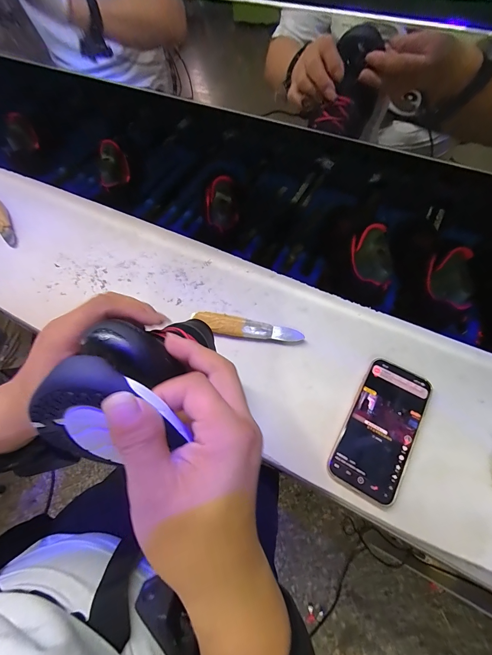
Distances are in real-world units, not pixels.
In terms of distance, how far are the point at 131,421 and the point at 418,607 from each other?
128.5 cm

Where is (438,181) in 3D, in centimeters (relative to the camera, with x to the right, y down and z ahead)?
(44.5, -33.7, 68.4)

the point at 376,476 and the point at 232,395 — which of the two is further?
the point at 376,476

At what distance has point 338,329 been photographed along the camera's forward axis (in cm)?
44.2

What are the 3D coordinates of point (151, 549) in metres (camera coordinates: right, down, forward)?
(-0.046, 0.107, 0.143)

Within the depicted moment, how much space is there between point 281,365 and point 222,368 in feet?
0.756

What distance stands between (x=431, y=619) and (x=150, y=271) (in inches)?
51.55

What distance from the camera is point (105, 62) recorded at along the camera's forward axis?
657 millimetres

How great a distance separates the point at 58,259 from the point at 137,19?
0.638m

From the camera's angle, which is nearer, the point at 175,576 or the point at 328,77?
the point at 175,576

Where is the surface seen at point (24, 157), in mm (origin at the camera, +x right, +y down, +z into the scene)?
(-529, -408, 707)

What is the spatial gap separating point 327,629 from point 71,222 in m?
1.315

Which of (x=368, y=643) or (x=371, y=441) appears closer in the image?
(x=371, y=441)

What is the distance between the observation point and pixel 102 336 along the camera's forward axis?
0.614 ft

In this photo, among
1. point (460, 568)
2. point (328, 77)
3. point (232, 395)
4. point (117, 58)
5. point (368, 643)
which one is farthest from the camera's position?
point (368, 643)

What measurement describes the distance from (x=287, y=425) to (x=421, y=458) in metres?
0.164

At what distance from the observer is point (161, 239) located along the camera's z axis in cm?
55.2

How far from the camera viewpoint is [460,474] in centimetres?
34.8

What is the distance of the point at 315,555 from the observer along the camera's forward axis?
3.182 ft

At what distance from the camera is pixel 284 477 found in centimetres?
104.3

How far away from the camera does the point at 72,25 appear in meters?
0.620

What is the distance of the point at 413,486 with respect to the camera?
34.6cm

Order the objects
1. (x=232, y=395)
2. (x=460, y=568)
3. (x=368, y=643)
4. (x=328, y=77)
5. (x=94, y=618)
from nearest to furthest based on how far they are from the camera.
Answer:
(x=232, y=395) < (x=94, y=618) < (x=460, y=568) < (x=328, y=77) < (x=368, y=643)
